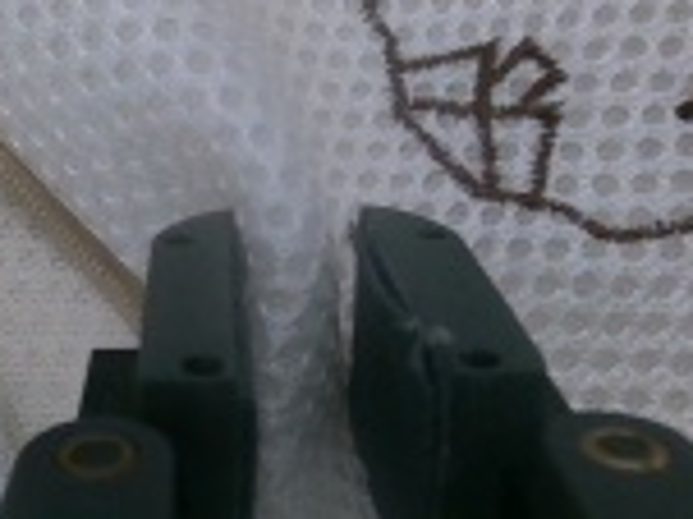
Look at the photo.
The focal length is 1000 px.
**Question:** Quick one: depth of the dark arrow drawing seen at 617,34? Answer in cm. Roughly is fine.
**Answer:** Around 11 centimetres.

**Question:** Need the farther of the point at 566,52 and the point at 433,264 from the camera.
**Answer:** The point at 566,52 lies farther out.

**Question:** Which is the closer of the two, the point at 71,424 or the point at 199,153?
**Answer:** Should be the point at 71,424.

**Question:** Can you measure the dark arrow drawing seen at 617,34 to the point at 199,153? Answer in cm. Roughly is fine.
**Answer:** Close to 5 centimetres.

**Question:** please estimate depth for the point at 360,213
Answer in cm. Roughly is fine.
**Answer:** It's about 10 centimetres away.

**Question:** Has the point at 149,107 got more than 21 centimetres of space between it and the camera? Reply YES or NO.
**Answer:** NO

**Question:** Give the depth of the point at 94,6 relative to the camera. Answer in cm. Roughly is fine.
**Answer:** Close to 10 centimetres.

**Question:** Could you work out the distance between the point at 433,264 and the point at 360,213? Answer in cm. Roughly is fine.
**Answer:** They're about 1 centimetre apart.

